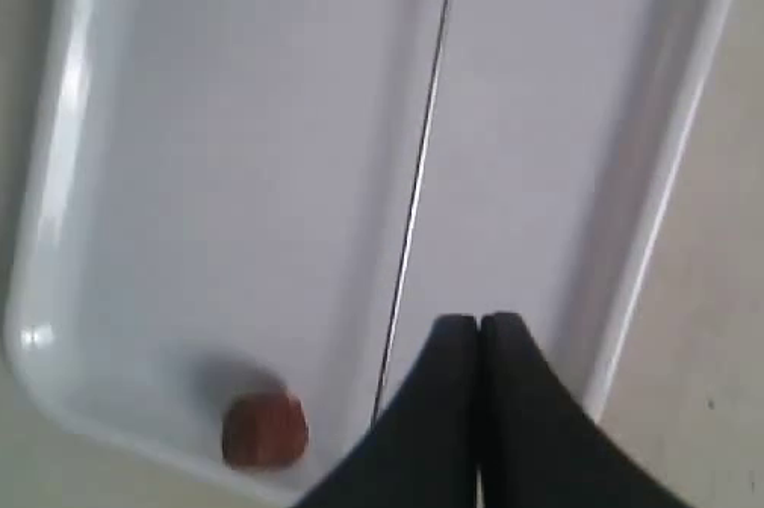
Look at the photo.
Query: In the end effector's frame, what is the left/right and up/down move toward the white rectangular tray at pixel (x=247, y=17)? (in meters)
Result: 0.067 m to the left; 0.036 m up
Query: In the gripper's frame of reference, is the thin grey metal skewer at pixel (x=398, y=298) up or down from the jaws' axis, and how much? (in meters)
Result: 0.048 m down
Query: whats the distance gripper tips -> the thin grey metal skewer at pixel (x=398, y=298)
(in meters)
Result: 0.116 m
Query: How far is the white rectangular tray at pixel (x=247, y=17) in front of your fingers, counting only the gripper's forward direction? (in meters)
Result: 0.126 m
